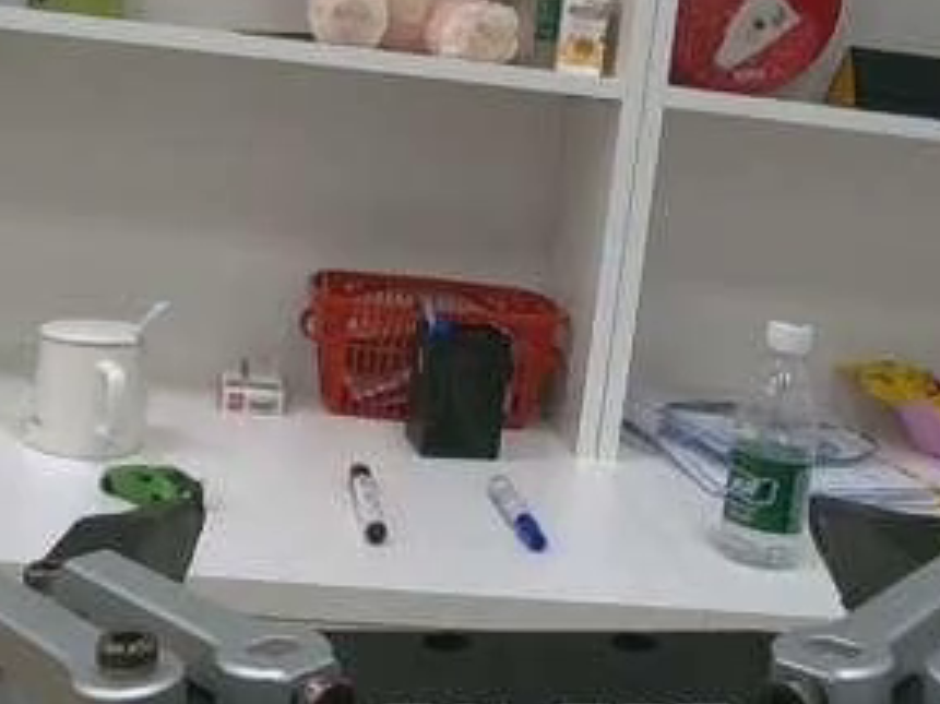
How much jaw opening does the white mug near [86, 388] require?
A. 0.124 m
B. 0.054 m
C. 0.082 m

C

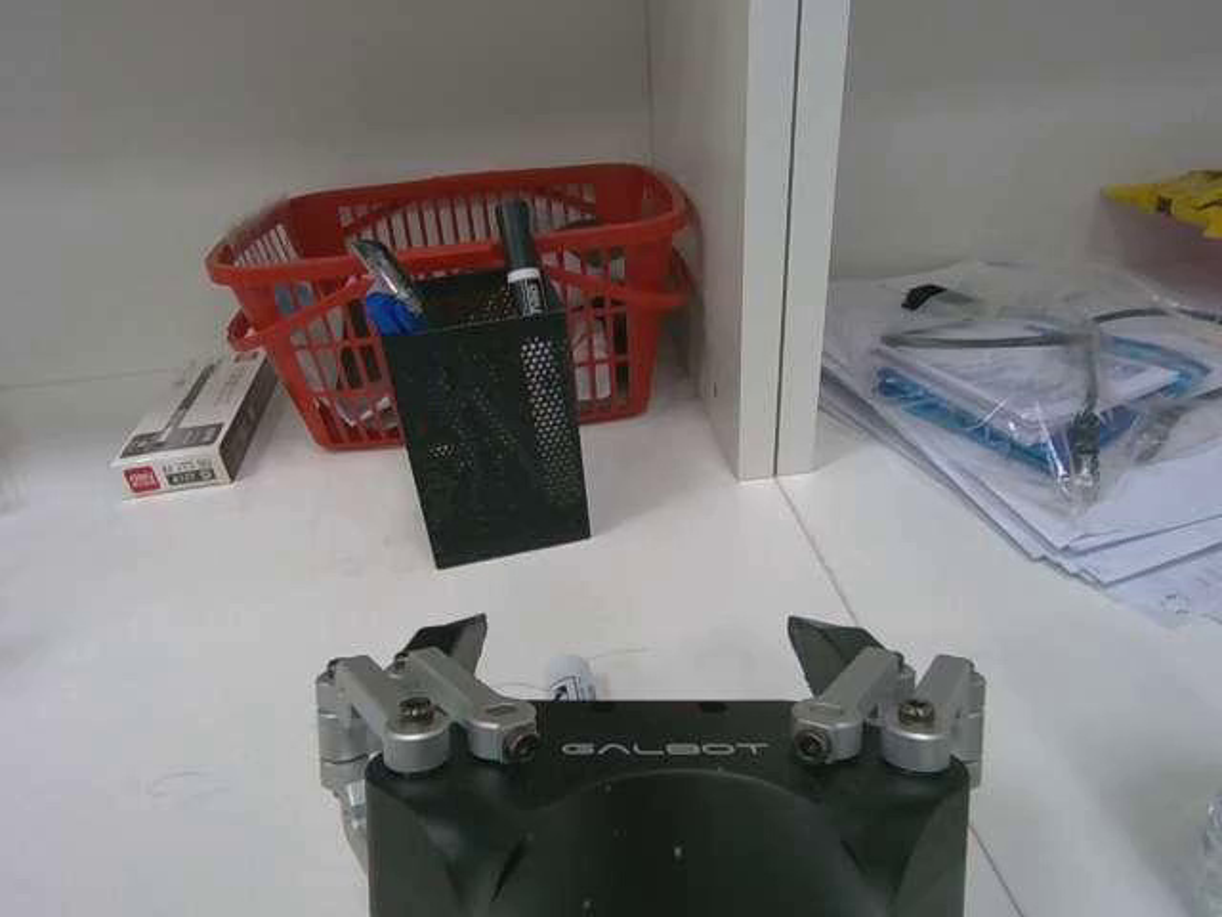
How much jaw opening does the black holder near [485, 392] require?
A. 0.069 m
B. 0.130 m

A

